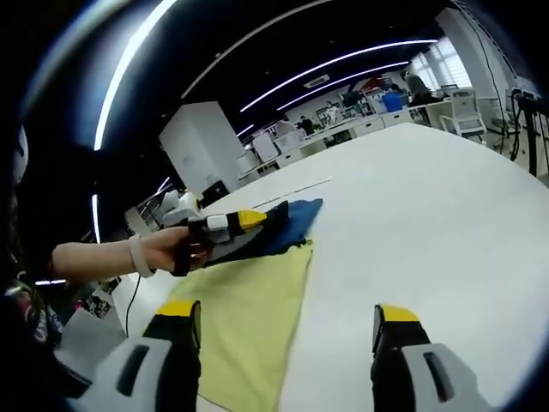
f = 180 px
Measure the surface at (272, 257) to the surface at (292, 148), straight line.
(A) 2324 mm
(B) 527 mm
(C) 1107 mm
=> A
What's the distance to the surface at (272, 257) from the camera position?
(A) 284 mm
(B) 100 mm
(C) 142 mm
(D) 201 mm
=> A
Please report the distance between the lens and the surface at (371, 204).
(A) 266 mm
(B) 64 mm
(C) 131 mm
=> A
